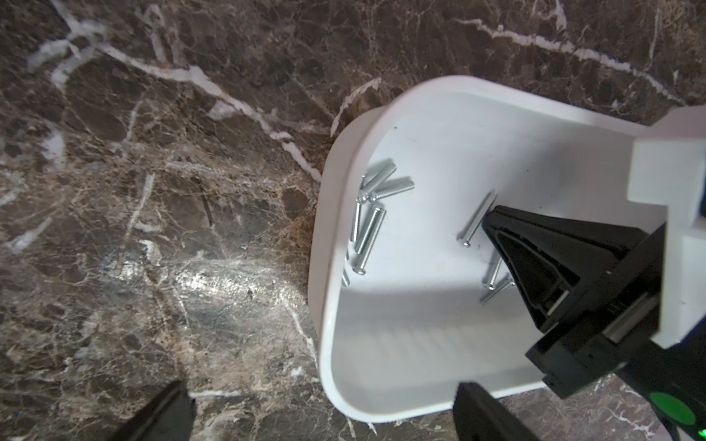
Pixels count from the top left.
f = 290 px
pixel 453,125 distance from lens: 20.0 cm
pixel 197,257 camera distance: 15.8 cm
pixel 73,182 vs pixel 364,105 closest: pixel 73,182
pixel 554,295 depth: 20.2 cm
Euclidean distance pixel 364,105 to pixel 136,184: 12.8 cm
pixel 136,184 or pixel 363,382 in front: pixel 136,184
